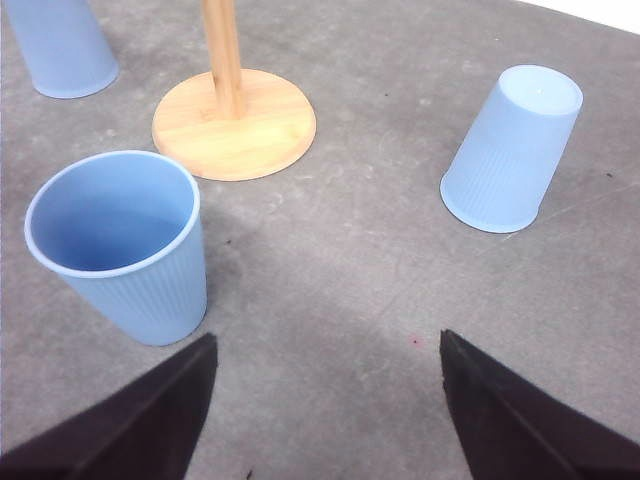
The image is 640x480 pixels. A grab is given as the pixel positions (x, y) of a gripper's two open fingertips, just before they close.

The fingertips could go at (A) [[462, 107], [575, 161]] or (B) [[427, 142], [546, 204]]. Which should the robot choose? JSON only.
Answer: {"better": "A", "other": "misses"}

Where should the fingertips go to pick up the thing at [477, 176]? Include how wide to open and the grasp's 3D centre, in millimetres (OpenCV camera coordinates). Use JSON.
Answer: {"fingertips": [[463, 110], [580, 152]], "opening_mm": 85, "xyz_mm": [137, -78, 326]}

